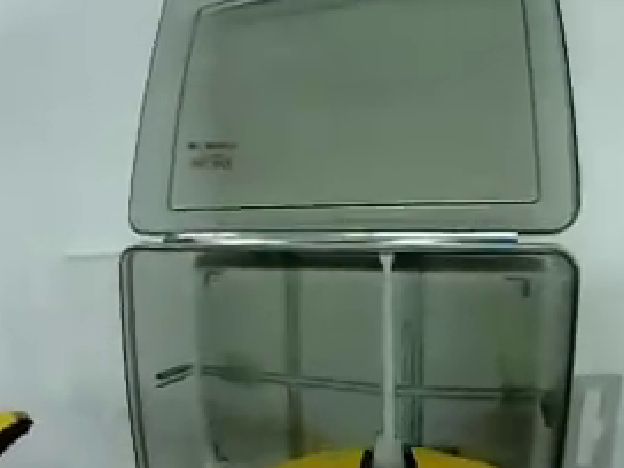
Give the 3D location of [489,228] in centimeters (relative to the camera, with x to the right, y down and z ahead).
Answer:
(5.7, -0.2, 14.9)

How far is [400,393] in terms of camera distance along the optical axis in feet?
0.61

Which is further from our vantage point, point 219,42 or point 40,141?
point 40,141

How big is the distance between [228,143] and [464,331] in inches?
4.69

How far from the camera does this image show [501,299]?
174 millimetres

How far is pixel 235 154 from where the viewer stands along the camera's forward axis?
18.9 cm

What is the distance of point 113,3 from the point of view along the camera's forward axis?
25.3cm

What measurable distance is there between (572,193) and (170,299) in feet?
0.54

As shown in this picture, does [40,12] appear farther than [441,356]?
Yes

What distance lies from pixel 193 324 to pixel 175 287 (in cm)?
2.3

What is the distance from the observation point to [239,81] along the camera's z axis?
0.635ft

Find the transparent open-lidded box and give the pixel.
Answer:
[196, 365]

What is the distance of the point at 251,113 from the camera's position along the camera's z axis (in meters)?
0.19

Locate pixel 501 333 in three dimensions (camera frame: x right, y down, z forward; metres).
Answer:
(0.072, 0.039, 0.173)

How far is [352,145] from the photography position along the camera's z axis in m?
0.18

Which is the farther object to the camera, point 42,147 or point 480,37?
point 42,147

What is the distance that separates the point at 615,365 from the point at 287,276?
0.459 ft

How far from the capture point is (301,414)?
0.660 ft
